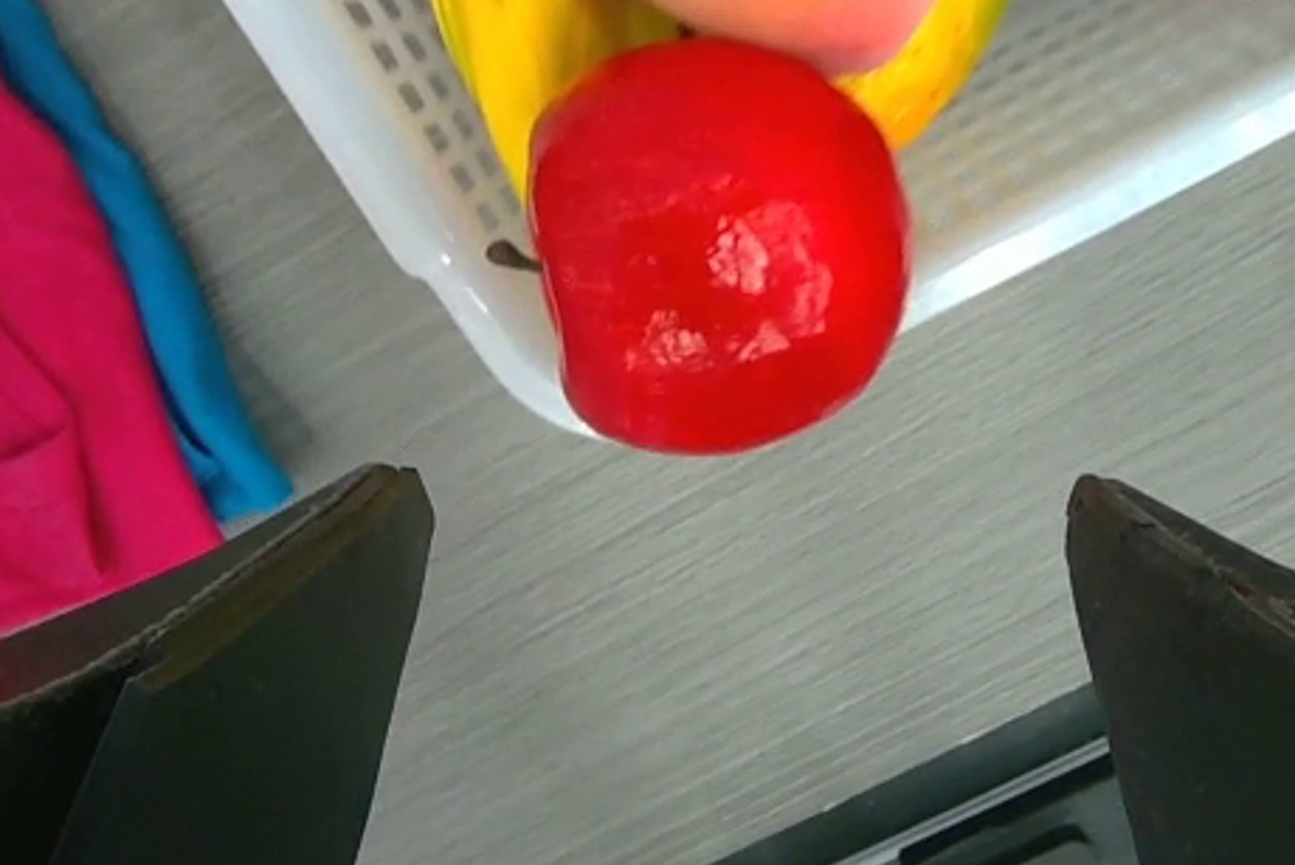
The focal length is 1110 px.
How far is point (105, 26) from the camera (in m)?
0.321
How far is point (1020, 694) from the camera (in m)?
0.400
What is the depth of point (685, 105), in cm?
18.4
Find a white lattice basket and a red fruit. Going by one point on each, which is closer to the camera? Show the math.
White lattice basket: at (1133, 77), depth ≈ 26.5 cm
Red fruit: at (719, 215), depth ≈ 17.8 cm
Comparison: 17.8 < 26.5
Closer: red fruit
